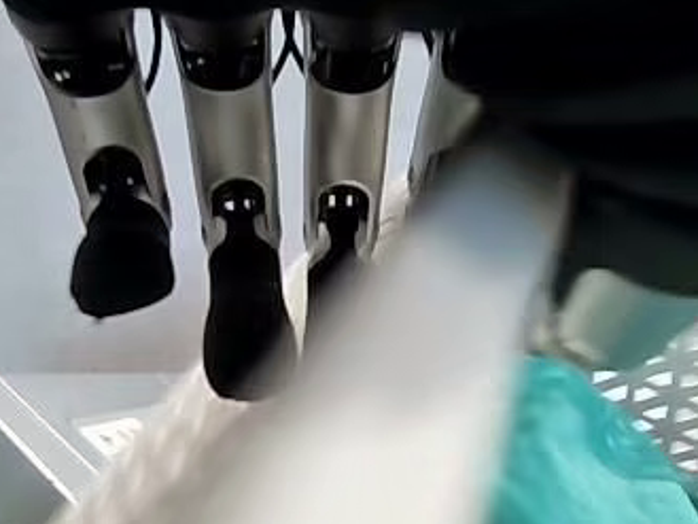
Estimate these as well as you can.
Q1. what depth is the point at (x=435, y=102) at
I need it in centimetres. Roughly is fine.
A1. 12 cm.

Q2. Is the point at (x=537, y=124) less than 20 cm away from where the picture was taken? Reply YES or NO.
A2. YES.

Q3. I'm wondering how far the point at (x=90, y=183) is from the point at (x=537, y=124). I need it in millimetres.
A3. 77 mm.

